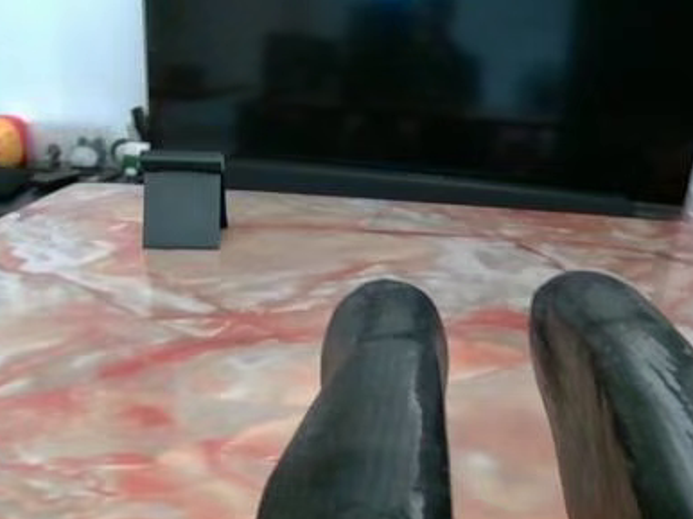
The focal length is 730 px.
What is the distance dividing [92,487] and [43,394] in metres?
0.09

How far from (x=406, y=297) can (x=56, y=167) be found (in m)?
1.58

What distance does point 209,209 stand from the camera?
62.9cm

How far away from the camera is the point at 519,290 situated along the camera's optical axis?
1.859 feet

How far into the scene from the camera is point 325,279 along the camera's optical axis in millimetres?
565

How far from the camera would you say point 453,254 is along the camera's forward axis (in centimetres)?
65.0

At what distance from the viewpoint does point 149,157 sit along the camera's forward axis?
62.8 centimetres

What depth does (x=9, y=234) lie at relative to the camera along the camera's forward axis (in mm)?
644

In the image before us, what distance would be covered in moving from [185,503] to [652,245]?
0.58 m

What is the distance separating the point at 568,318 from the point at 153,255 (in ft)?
1.80

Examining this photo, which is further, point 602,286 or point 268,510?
point 602,286

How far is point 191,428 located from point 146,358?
8.7 centimetres

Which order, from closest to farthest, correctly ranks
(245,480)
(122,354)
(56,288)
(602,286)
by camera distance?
(602,286) < (245,480) < (122,354) < (56,288)

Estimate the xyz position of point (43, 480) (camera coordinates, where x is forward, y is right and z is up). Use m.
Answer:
(0.306, -0.128, -0.094)

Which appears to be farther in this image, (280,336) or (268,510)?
(280,336)

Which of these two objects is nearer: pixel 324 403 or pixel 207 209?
pixel 324 403

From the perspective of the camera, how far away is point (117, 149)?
1550 mm

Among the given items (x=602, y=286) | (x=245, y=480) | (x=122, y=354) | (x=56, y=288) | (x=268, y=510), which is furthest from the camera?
(x=56, y=288)

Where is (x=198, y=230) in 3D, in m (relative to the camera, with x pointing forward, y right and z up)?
(0.625, -0.125, 0.023)

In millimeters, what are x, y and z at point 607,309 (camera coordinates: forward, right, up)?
(85, 31, -6)

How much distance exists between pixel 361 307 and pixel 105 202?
2.367 feet

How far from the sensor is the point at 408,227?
73.9 centimetres

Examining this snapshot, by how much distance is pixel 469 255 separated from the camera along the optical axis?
653 mm
